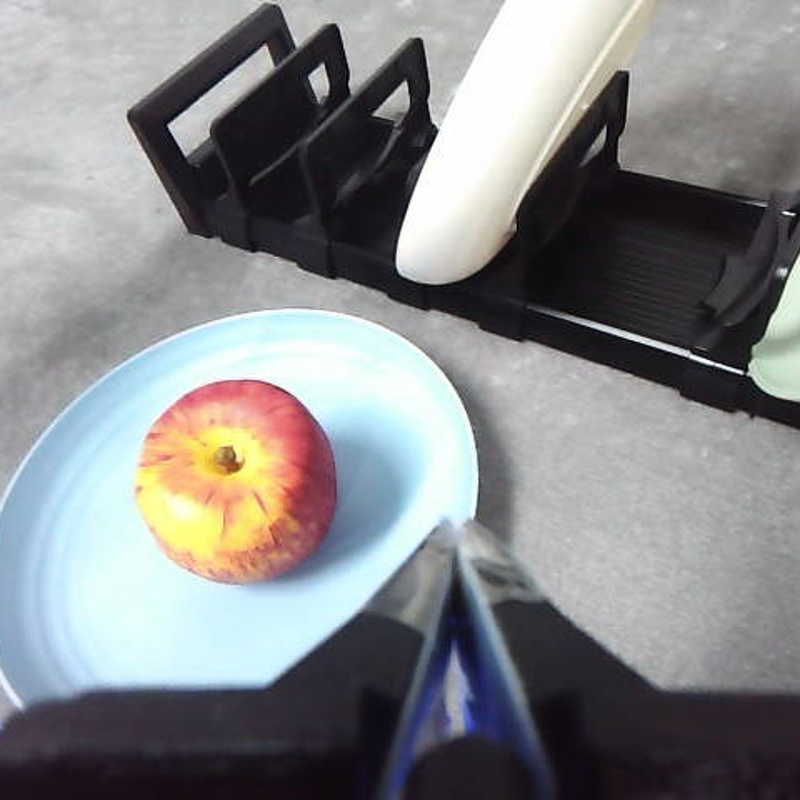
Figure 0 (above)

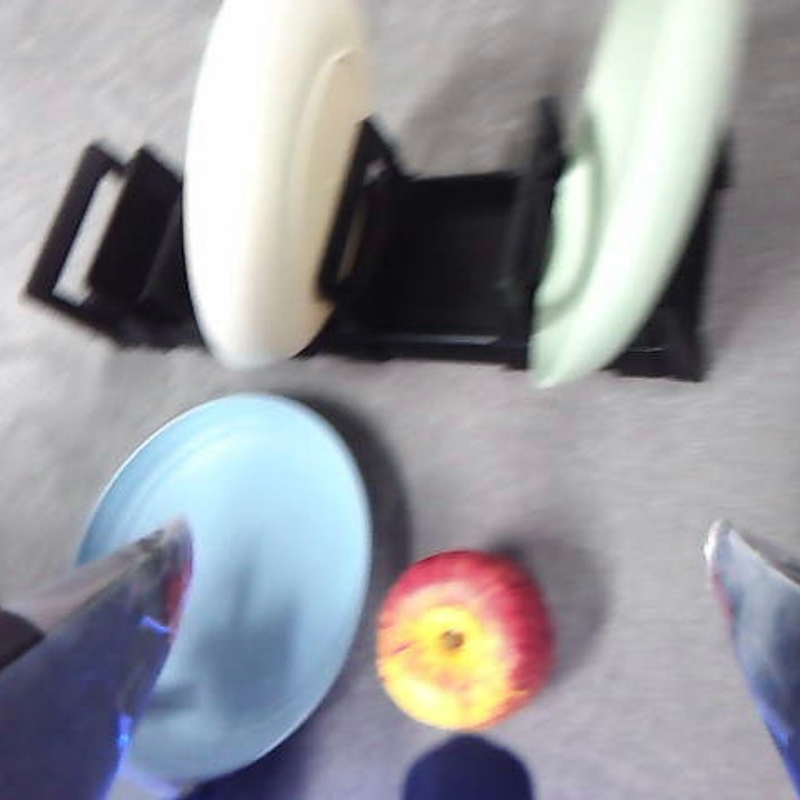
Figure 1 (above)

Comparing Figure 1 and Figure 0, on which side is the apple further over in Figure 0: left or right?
left
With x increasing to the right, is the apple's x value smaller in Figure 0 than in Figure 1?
yes
